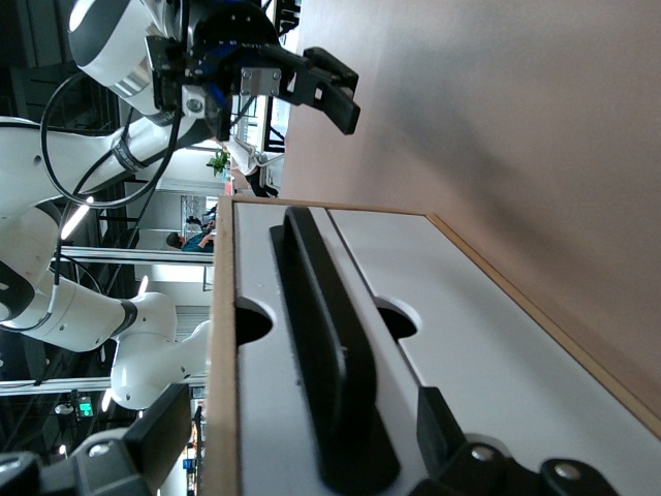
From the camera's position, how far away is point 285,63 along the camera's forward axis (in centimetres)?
33.6

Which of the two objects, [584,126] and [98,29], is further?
[98,29]

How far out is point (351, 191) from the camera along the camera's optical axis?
63.4 cm

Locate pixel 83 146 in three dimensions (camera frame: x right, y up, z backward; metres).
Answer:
(-0.305, 0.126, -0.483)

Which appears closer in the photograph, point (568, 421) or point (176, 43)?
point (568, 421)

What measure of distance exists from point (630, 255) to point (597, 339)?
4.9 cm

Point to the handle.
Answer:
(331,363)

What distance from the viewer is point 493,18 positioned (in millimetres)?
316

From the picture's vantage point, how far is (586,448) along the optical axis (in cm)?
16.2

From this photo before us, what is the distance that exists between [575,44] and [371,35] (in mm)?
402

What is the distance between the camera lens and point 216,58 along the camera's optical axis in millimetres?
323

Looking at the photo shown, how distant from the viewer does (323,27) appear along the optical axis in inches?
33.88

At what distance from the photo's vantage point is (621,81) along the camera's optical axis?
0.212m

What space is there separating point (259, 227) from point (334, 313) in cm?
14.7

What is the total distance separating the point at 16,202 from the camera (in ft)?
1.563

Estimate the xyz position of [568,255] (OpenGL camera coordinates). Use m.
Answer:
(0.142, -0.004, -0.239)

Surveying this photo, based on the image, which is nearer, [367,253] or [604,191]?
[604,191]

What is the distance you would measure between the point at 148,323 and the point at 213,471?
0.697 metres
